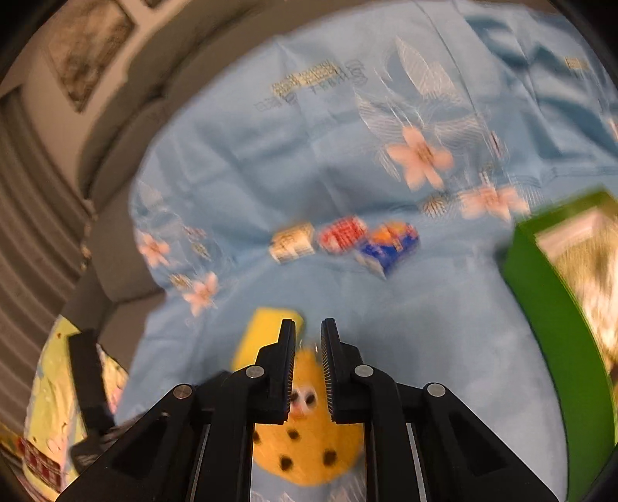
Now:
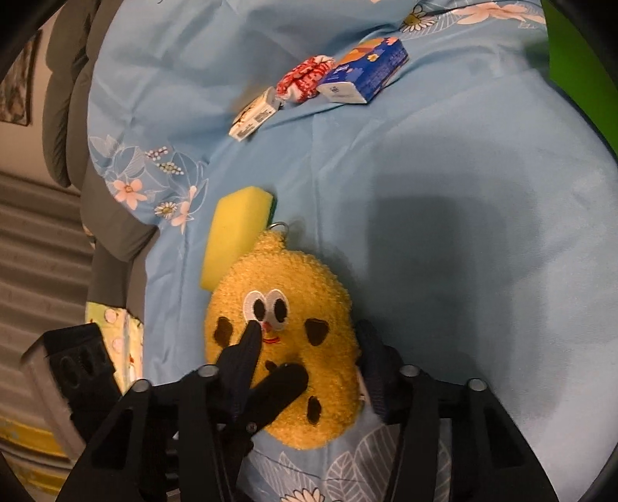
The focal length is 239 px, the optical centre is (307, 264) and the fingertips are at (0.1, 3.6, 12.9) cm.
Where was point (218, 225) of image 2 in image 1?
[258, 329]
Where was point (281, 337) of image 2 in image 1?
[308, 418]
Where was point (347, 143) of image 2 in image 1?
[366, 303]
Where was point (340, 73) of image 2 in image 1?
[374, 252]
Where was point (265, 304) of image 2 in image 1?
[299, 395]
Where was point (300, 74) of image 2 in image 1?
[341, 232]
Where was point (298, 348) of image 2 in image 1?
[321, 425]
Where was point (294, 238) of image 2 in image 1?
[320, 355]
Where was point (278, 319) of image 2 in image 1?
[308, 407]
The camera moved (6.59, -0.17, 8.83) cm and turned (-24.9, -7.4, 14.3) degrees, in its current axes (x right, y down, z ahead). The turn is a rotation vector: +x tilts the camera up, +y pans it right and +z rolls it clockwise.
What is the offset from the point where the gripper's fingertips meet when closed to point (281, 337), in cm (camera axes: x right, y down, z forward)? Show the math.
Same point in image 1: (308, 418)
Lens distortion: too large to triangulate
Depth by eye ≈ 12.3 cm
Right of the camera ≈ -1.4 cm
Down from the camera ≈ 3.9 cm
From the fingertips = (right, down, depth) - fingertips = (-1.4, 3.9, 12.3) - (0.1, 3.6, 12.9) = (-1.5, 0.3, -0.6) cm
Between the fingers? yes
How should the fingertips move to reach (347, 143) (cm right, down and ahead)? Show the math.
Same point in image 1: (366, 303)
Lens distortion: large, but it mostly cancels out here
With the camera's turn undone = (366, 303) rotated by (24.9, 7.4, -14.3) degrees = (398, 176)
Shift in x = 398 - 347 = 51 px
Pixels from centre = 398 - 307 = 91 px
Depth = (focal length * move right - pixels from centre * move ahead) / shift = (239 * 6.59 - 91 * 8.83) / 51 = (1575.01 - 803.53) / 51 = 771.48 / 51 = 15.1 cm
Right of the camera ≈ 2.8 cm
Down from the camera ≈ -8.5 cm
From the fingertips = (right, down, depth) - fingertips = (2.8, -8.5, 15.1) - (0.1, 3.6, 12.9) = (2.7, -12.1, 2.2) cm
Between the fingers? no
